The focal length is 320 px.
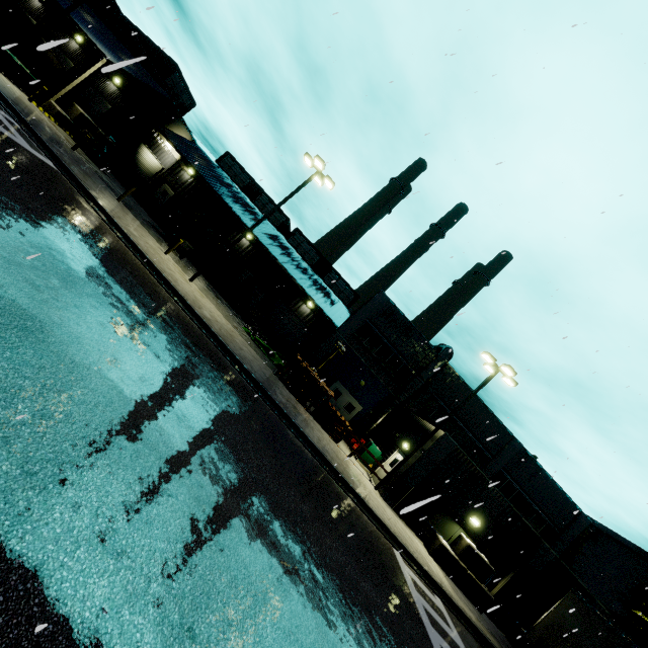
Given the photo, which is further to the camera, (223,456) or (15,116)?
(15,116)

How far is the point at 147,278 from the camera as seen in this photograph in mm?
12141

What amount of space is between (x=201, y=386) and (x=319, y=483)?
5.37 meters

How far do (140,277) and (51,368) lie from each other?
309 inches

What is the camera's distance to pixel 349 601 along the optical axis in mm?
6547

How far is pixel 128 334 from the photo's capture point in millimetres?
7230

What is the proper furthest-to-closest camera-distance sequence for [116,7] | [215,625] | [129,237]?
[116,7], [129,237], [215,625]

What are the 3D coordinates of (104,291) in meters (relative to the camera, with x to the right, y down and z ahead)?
(-5.39, -0.81, 7.96)

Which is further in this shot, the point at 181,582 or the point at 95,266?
the point at 95,266

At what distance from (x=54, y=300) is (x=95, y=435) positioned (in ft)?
10.1

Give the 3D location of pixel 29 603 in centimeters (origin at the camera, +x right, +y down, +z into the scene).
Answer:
(-220, 209, 242)

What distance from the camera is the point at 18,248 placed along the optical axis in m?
6.09

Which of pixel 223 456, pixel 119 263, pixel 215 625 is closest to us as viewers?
pixel 215 625

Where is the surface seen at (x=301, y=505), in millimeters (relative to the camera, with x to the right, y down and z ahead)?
(-575, 4584, 8172)

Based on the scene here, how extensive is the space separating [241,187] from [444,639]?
3967 cm

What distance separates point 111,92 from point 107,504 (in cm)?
3667

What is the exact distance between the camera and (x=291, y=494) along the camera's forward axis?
26.8 feet

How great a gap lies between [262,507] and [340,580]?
2444 mm

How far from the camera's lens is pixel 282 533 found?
20.9 feet

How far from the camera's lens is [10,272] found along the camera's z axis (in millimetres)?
5305

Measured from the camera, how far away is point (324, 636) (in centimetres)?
505

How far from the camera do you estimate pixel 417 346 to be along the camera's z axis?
2650 cm

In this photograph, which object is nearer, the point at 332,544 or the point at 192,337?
the point at 332,544
